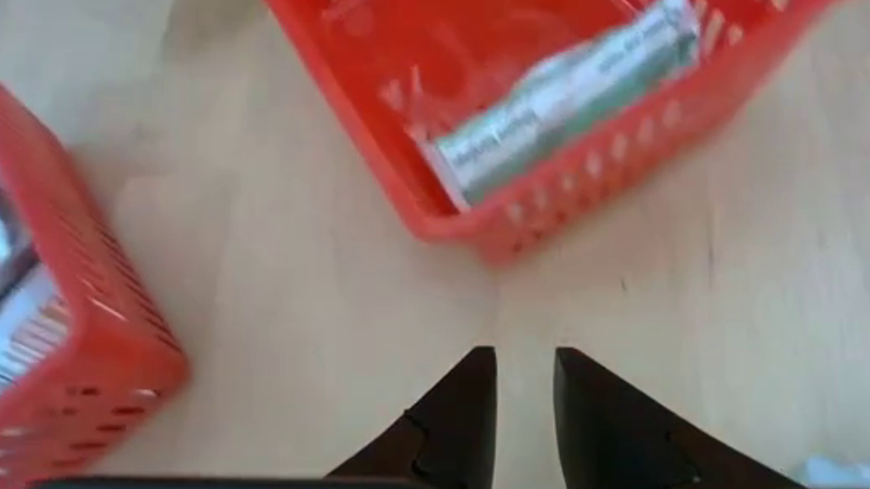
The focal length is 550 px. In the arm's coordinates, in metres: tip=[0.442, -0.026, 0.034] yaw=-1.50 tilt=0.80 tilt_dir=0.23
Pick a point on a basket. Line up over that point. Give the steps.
Basket: pixel (95, 356)
Where the gripper would land: (525, 413)
Gap right in the image ≈ -0.096 m
Gap up in the image ≈ 0.008 m
Image right, in the arm's axes = (cos(yaw), sin(yaw)) = (cos(-1.50), sin(-1.50)) = (0.071, -0.997)
Image up, in the arm's axes = (-sin(yaw), cos(yaw)) = (0.997, 0.071)
Move = gap right · image right + gap up · image up = -0.096 · (0.071, -0.997) + 0.008 · (0.997, 0.071) = (0.001, 0.096) m
Goal = tip + move = (0.442, -0.026) + (0.001, 0.096) = (0.443, 0.070) m
Distance to move = √(0.001² + 0.096²) = 0.096 m
Lined up already (within 0.02 m)? 0.096 ≥ 0.02, so no
